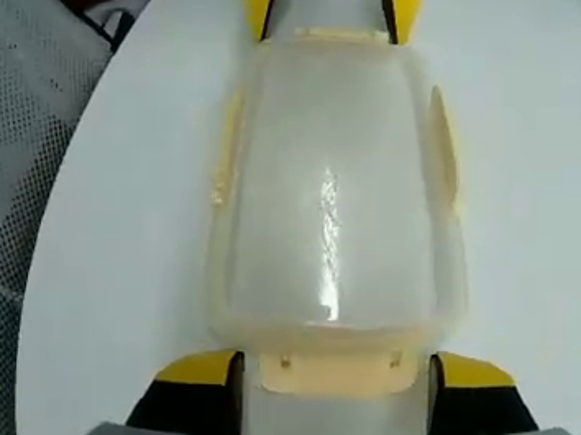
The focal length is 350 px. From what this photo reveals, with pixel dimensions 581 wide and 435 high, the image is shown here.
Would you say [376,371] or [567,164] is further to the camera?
[567,164]

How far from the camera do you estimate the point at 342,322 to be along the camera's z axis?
0.460 ft

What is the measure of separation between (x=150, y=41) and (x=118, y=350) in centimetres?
20.3

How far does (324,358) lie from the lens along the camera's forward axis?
0.126 meters

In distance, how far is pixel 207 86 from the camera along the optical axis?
7.60 inches

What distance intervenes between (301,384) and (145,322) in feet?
0.239

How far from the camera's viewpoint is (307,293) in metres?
0.146

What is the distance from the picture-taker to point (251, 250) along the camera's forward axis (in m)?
0.153

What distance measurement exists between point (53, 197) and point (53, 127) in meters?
0.056

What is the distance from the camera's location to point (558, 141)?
174mm

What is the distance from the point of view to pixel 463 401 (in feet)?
0.243

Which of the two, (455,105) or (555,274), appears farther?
(455,105)

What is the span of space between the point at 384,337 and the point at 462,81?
0.168 metres

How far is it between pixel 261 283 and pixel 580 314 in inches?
6.60

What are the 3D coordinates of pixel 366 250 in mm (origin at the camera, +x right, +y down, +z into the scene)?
(34, 15, 152)

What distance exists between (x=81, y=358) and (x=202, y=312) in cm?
6.9

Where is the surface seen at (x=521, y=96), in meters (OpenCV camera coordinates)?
(0.159, -0.082, 0.190)

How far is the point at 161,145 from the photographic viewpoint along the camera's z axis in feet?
0.581

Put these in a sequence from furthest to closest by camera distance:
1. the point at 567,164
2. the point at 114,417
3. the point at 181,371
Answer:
the point at 567,164 > the point at 114,417 > the point at 181,371

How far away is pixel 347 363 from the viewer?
0.126 metres

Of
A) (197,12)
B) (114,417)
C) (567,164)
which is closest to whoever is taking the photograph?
(114,417)

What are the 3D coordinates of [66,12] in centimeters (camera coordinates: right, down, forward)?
(-17.4, -14.5, 18.5)

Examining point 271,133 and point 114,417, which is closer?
point 114,417
